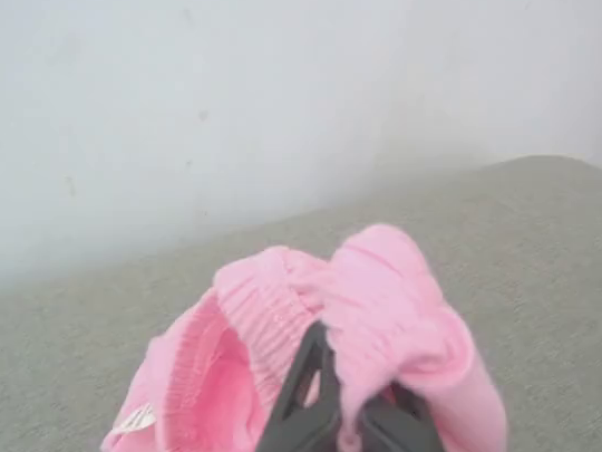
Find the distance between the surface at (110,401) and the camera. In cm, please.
Looks like 31.7 cm.
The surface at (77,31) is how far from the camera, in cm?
Close to 44.7 cm.
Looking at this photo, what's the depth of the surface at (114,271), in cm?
I'd say 42.6 cm.
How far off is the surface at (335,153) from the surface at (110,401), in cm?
That's roughly 38.9 cm.
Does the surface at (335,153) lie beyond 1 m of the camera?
no
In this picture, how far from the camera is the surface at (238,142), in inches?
About 22.2 in from the camera.
